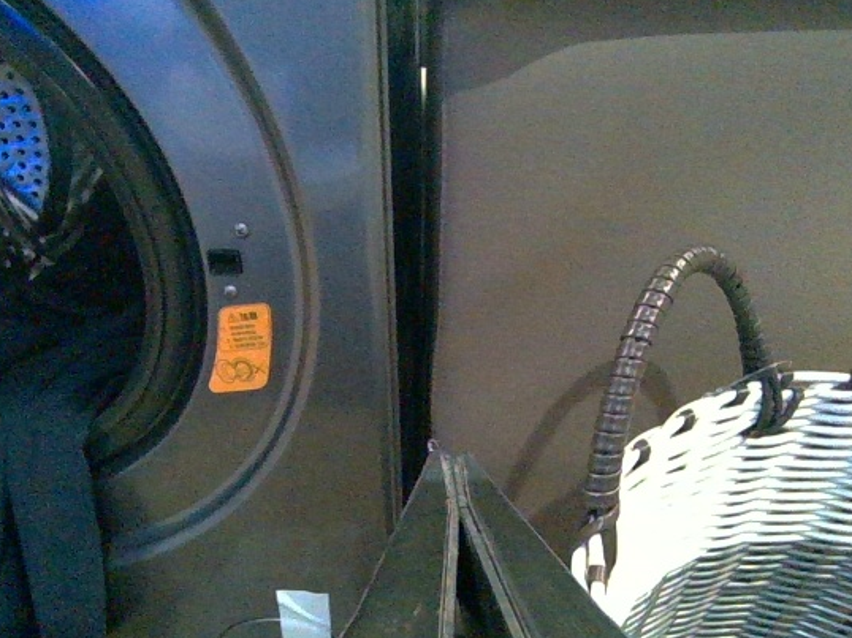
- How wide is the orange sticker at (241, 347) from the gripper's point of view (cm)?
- 3.4 cm
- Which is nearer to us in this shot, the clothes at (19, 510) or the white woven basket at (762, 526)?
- the white woven basket
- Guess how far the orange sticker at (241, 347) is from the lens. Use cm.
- 37.3 cm
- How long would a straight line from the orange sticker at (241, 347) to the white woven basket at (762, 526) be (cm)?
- 31.9 cm
